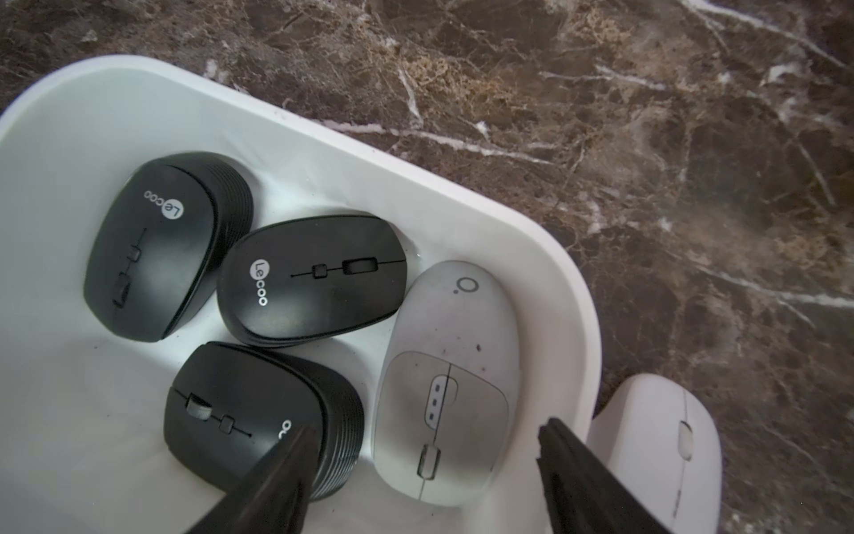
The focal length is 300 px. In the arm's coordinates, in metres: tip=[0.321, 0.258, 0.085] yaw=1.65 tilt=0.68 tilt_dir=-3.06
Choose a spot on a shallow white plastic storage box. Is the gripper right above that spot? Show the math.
Shallow white plastic storage box: at (90, 471)
Where the gripper would land: (425, 413)
Error right in the image: about -0.144 m
Error up in the image: about -0.024 m
Image right, in the arm's axes = (cos(yaw), sin(yaw)) = (cos(1.65), sin(1.65)) = (-0.079, 0.997)
Image up, in the arm's axes = (-sin(yaw), cos(yaw)) = (-0.997, -0.079)
Move = error right * image right + error up * image up = -0.144 * (-0.079, 0.997) + (-0.024) * (-0.997, -0.079) = (0.035, -0.142) m
New position = tip + move = (0.321, 0.258) + (0.035, -0.142) = (0.356, 0.116) m
Distance to move = sqrt(0.035^2 + (-0.142)^2) = 0.146 m
Lined up (within 0.02 m)? 0.146 >= 0.02, so no
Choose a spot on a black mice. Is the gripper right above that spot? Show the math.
Black mice: at (179, 216)
Where the gripper would land: (425, 413)
Error right in the image: about -0.121 m
Error up in the image: about 0.083 m
Image right, in the arm's axes = (cos(yaw), sin(yaw)) = (cos(1.65), sin(1.65)) = (-0.079, 0.997)
Image up, in the arm's axes = (-sin(yaw), cos(yaw)) = (-0.997, -0.079)
Move = error right * image right + error up * image up = -0.121 * (-0.079, 0.997) + 0.083 * (-0.997, -0.079) = (-0.073, -0.127) m
New position = tip + move = (0.321, 0.258) + (-0.073, -0.127) = (0.248, 0.131) m
Distance to move = sqrt((-0.073)^2 + (-0.127)^2) = 0.146 m
Lined up (within 0.02 m)? 0.146 >= 0.02, so no
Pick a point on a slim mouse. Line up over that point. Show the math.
Slim mouse: at (449, 379)
Where the gripper would land: (425, 413)
Error right in the image: about 0.009 m
Error up in the image: about 0.013 m
Image right, in the arm's axes = (cos(yaw), sin(yaw)) = (cos(1.65), sin(1.65)) = (-0.079, 0.997)
Image up, in the arm's axes = (-sin(yaw), cos(yaw)) = (-0.997, -0.079)
Move = error right * image right + error up * image up = 0.009 * (-0.079, 0.997) + 0.013 * (-0.997, -0.079) = (-0.014, 0.008) m
New position = tip + move = (0.321, 0.258) + (-0.014, 0.008) = (0.307, 0.266) m
Distance to move = sqrt((-0.014)^2 + 0.008^2) = 0.016 m
Lined up to begin with (within 0.02 m)? 0.016 < 0.02, so yes
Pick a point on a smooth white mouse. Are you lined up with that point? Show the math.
Smooth white mouse: at (654, 440)
Where the gripper would land: (425, 413)
Error right in the image: about 0.105 m
Error up in the image: about -0.013 m
Image right, in the arm's axes = (cos(yaw), sin(yaw)) = (cos(1.65), sin(1.65)) = (-0.079, 0.997)
Image up, in the arm's axes = (-sin(yaw), cos(yaw)) = (-0.997, -0.079)
Move = error right * image right + error up * image up = 0.105 * (-0.079, 0.997) + (-0.013) * (-0.997, -0.079) = (0.005, 0.106) m
New position = tip + move = (0.321, 0.258) + (0.005, 0.106) = (0.326, 0.364) m
Distance to move = sqrt(0.005^2 + 0.106^2) = 0.106 m
Lined up (within 0.02 m)? 0.106 >= 0.02, so no
